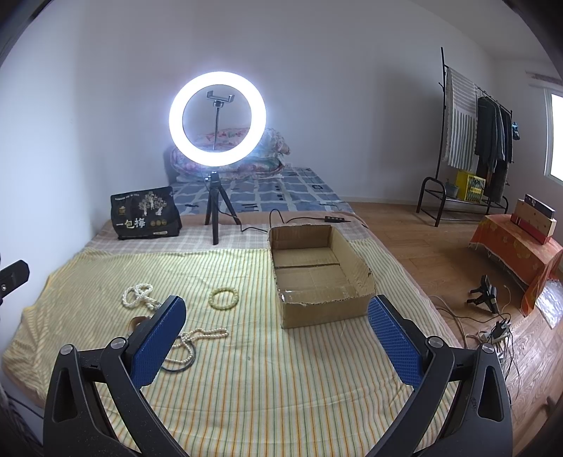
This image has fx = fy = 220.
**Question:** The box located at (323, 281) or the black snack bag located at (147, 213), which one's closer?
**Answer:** the box

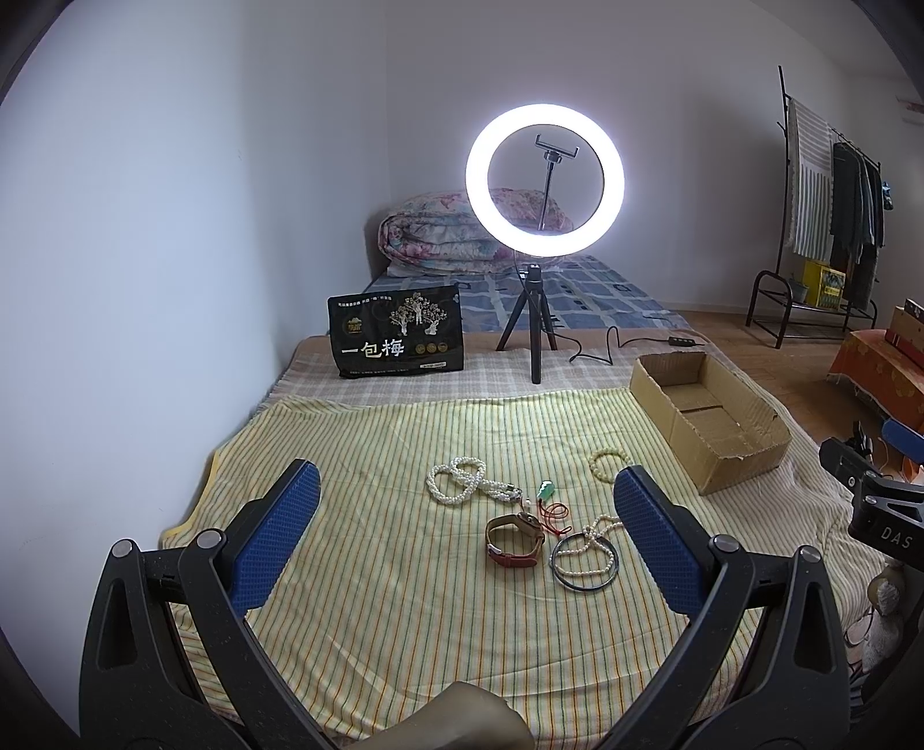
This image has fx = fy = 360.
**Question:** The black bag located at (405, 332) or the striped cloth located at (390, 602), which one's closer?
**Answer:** the striped cloth

